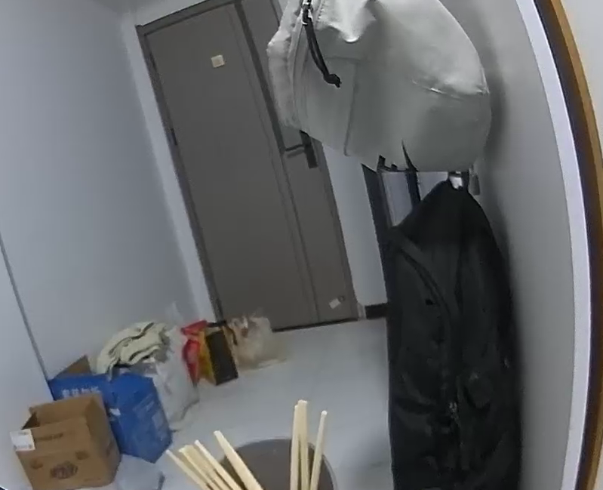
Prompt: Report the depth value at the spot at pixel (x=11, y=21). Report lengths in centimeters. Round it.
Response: About 153 centimeters

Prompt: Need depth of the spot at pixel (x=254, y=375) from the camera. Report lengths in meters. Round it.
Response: About 2.09 meters

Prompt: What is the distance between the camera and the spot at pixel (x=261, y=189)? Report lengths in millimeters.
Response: About 2636 millimeters

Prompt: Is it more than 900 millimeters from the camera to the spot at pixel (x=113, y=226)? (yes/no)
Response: Yes

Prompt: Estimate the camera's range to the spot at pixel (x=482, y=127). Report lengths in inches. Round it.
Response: About 17 inches

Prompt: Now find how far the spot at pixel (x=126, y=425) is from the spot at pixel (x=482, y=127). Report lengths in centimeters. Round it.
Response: About 133 centimeters

